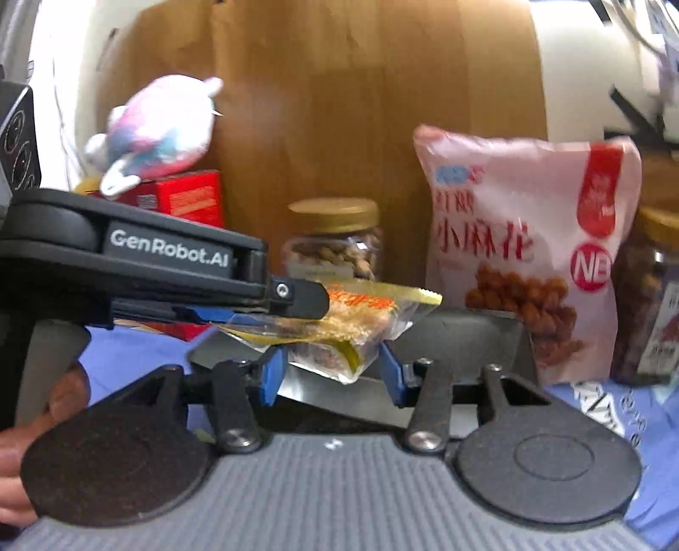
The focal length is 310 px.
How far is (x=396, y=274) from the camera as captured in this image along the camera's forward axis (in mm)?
364

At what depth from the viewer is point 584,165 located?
0.658 ft

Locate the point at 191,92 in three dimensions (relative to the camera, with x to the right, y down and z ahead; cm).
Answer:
(-16.9, -21.9, 31.2)

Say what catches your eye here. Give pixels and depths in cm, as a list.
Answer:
- plush toy (161, 127): 28.2 cm

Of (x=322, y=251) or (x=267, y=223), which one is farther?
(x=267, y=223)

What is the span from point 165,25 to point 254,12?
0.19m

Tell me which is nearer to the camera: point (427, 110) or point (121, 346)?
point (427, 110)

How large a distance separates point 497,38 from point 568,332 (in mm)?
301

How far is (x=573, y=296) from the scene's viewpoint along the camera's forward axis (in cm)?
20.9

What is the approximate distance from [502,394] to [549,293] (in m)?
0.20

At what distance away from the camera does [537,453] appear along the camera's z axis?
0.04m

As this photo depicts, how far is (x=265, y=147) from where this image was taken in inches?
14.84

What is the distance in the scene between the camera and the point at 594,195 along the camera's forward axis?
20.3 cm

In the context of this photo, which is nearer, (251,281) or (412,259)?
(251,281)

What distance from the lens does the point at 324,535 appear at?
3.4cm

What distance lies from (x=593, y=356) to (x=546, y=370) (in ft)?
0.18

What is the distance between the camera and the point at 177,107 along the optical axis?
0.29 m

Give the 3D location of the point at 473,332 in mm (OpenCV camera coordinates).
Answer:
(99, 41, 202)
